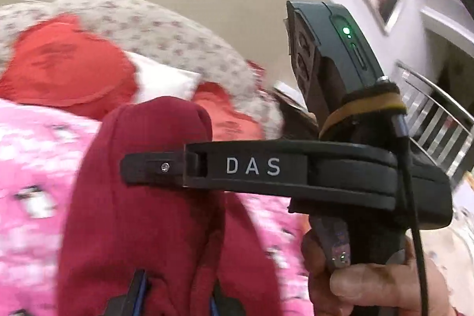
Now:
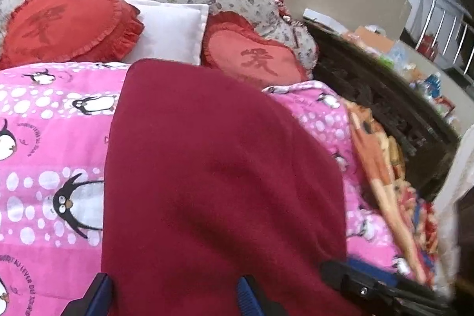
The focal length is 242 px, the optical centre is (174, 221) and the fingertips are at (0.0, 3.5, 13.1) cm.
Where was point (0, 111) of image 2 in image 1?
[31, 163]
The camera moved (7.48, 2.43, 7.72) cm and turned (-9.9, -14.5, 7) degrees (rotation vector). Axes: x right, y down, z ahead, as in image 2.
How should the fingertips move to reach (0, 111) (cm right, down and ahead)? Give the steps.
Match in image 1: (31, 163)
Lens distortion: too large to triangulate
Estimated depth ≈ 19.4 cm
Right of the camera ≈ -19.1 cm
Down from the camera ≈ -12.1 cm
From the fingertips = (right, down, depth) − fingertips = (-19.1, -12.1, 19.4) − (0.0, 3.5, 13.1) = (-19.1, -15.6, 6.3) cm
Between the fingers? no
